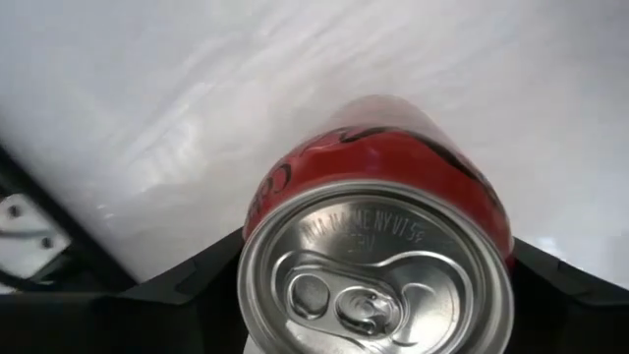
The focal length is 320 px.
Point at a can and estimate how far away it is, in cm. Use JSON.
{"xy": [376, 256], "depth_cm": 7.1}
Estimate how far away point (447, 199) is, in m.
0.065
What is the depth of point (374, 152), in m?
0.071
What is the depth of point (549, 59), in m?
0.197
